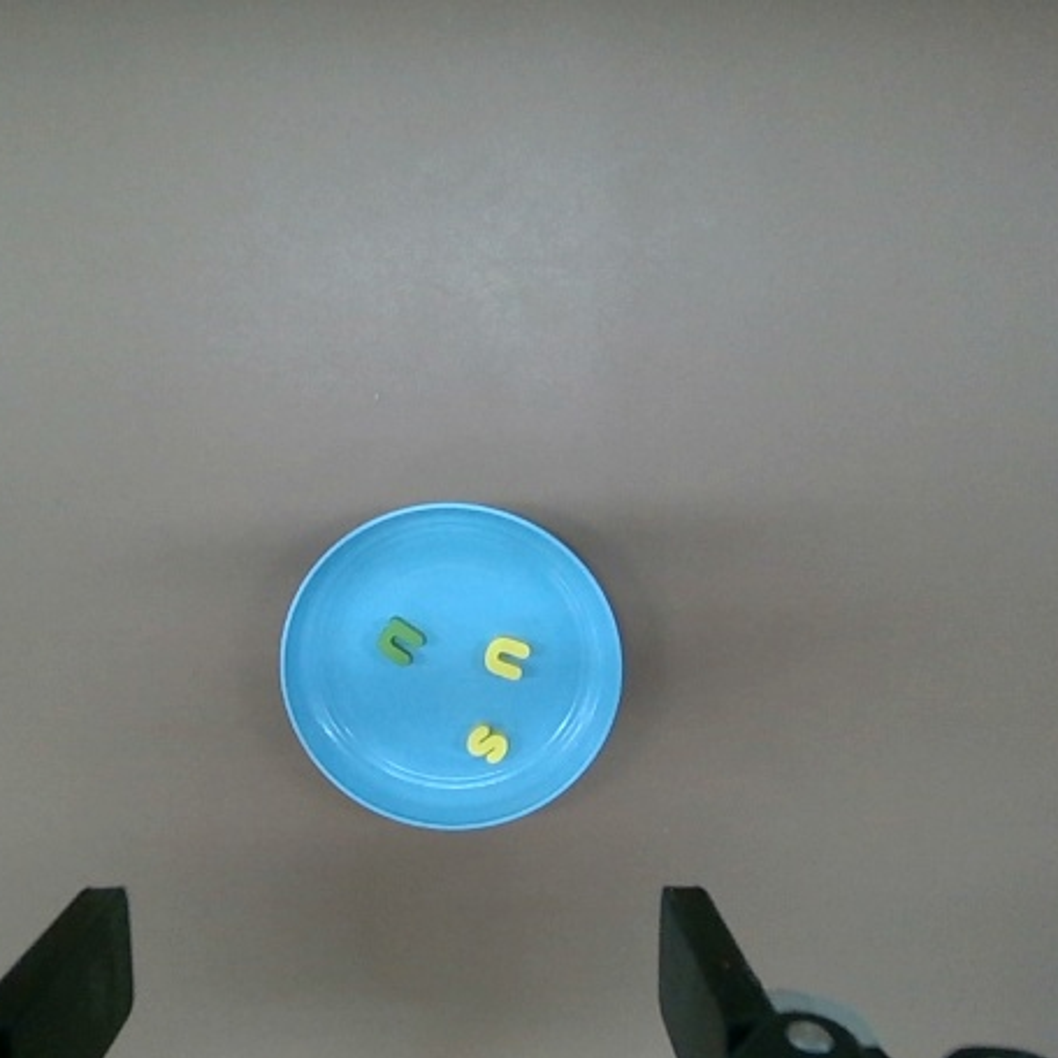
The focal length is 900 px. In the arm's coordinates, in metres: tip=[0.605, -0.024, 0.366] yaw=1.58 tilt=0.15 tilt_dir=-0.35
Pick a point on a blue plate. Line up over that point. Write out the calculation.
Blue plate: pixel (465, 574)
Spot straight below the gripper: (470, 529)
Gap right in the picture: about -0.003 m
Gap up in the picture: about -0.028 m
Picture right, in the arm's axes = (cos(yaw), sin(yaw)) = (cos(1.58), sin(1.58)) = (-0.009, 1.000)
Picture up, in the arm's axes = (-sin(yaw), cos(yaw)) = (-1.000, -0.009)
Move = gap right * picture right + gap up * picture up = -0.003 * (-0.009, 1.000) + (-0.028) * (-1.000, -0.009) = (0.028, -0.003) m
New position = tip + move = (0.605, -0.024) + (0.028, -0.003) = (0.633, -0.027) m
Length of the move = sqrt(0.028^2 + (-0.003)^2) = 0.028 m
Lined up already (within 0.02 m)? 0.028 >= 0.02, so no
